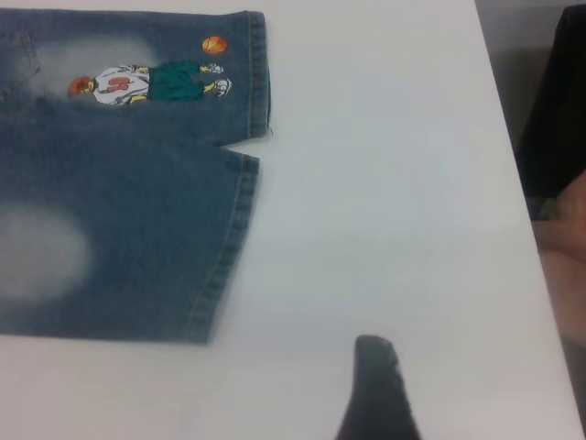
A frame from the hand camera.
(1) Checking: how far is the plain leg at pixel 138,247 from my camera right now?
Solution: 487 millimetres
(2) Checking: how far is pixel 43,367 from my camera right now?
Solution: 432 millimetres
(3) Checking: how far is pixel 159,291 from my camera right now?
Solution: 462 millimetres
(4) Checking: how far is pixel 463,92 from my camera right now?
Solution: 584 millimetres
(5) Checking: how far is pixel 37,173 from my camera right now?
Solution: 529 millimetres
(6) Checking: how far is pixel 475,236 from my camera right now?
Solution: 484 millimetres
